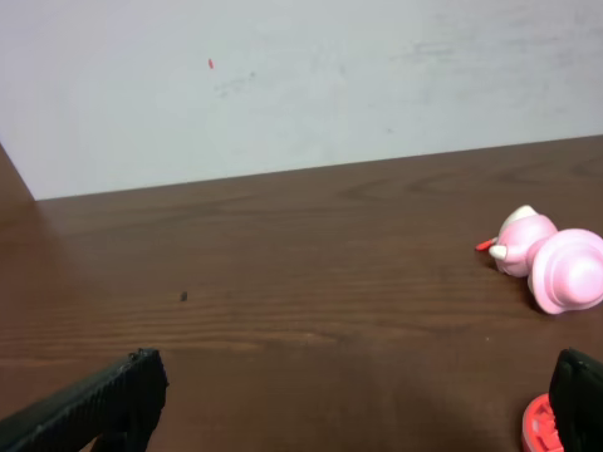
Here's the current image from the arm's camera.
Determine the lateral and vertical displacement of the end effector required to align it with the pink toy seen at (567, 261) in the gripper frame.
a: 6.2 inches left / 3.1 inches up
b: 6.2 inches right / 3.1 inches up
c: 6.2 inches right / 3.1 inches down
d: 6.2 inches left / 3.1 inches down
c
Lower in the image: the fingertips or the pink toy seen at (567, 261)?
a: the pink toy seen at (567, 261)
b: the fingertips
b
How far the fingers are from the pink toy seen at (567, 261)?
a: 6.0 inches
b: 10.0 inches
b
